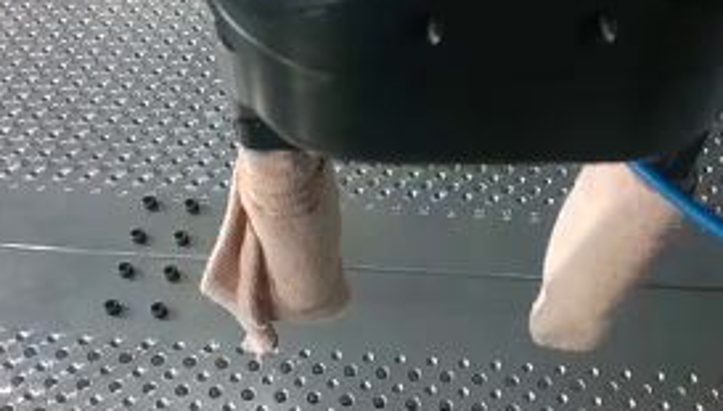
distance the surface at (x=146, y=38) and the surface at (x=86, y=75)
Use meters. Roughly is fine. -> 0.06
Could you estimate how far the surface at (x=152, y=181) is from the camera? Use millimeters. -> 604
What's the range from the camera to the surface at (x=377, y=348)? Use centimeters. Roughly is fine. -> 50
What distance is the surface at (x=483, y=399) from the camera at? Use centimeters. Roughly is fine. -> 48
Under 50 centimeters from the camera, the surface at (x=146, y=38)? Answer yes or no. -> no
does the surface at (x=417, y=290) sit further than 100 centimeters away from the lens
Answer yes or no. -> no
